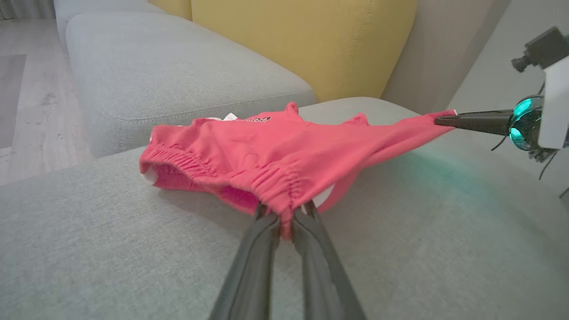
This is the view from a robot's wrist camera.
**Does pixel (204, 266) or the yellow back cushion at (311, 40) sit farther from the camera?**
The yellow back cushion at (311, 40).

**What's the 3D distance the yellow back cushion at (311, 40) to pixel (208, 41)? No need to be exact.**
359 millimetres.

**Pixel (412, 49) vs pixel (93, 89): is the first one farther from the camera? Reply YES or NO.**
YES.

